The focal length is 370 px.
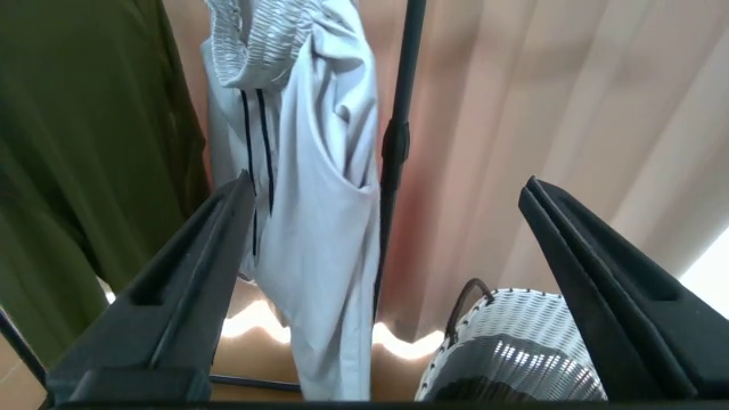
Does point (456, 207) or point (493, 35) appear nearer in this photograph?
point (493, 35)

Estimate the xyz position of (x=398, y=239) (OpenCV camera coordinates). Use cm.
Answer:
(9.3, 9.0, 92.4)

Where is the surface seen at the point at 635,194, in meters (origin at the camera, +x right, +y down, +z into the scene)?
(0.581, -0.019, 0.775)

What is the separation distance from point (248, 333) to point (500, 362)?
653 mm

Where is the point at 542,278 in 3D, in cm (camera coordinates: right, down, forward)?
(41.5, 17.1, 83.9)

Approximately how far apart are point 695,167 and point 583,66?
31.9cm

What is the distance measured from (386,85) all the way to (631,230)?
2.126 feet

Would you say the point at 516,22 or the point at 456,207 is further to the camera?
the point at 456,207

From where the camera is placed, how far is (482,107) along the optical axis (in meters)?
0.695

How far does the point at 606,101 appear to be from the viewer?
684 mm

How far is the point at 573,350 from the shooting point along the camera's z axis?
0.781 m

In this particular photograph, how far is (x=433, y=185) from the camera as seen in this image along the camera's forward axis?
2.670 ft

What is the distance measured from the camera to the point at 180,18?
23.04 inches

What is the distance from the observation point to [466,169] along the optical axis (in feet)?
2.577

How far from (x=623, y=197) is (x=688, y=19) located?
34.5 centimetres

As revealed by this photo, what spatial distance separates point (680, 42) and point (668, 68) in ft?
0.141

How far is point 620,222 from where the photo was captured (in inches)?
32.43

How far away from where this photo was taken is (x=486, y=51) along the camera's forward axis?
627 millimetres

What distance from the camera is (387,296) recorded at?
105.4 cm

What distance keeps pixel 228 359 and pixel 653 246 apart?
3.521 feet
